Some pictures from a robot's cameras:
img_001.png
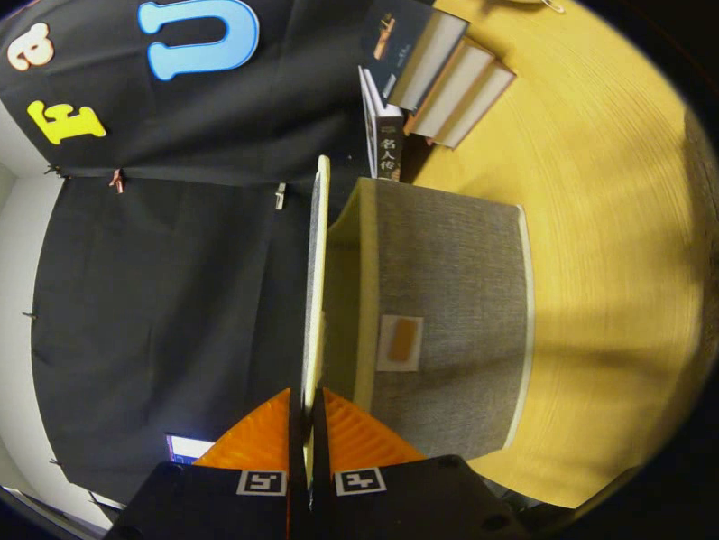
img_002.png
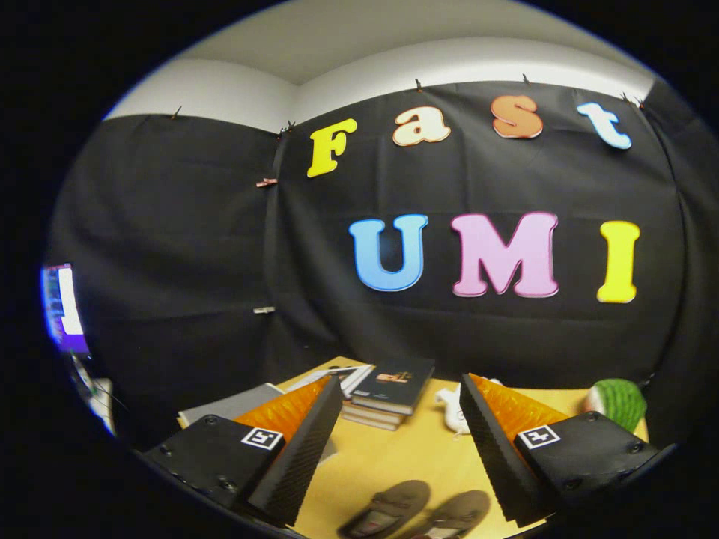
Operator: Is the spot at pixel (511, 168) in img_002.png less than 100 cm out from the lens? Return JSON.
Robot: {"value": true}
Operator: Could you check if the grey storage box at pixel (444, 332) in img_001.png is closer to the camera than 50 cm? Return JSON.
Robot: {"value": true}
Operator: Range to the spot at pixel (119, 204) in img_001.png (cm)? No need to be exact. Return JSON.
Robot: {"value_cm": 95}
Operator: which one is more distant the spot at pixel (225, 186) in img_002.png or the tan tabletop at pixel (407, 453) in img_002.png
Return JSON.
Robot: {"value": "spot at pixel (225, 186) in img_002.png"}
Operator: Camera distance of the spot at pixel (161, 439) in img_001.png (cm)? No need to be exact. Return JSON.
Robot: {"value_cm": 73}
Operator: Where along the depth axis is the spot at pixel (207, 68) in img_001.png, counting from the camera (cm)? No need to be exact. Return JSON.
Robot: {"value_cm": 52}
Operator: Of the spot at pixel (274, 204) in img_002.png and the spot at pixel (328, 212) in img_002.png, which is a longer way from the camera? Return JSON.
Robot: {"value": "spot at pixel (274, 204) in img_002.png"}
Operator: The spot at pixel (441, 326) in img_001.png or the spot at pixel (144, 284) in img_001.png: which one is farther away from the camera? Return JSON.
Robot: {"value": "spot at pixel (144, 284) in img_001.png"}
